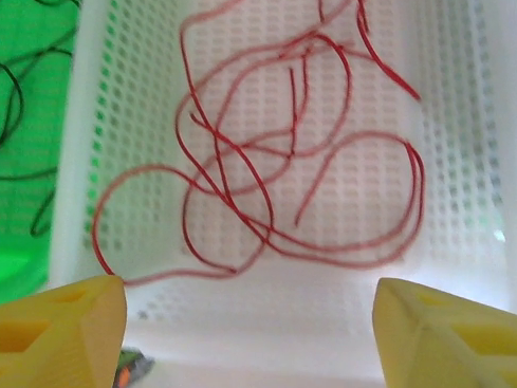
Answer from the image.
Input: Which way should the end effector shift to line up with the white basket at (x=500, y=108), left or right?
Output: right
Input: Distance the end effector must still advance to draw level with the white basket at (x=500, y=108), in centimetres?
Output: 13.7 centimetres
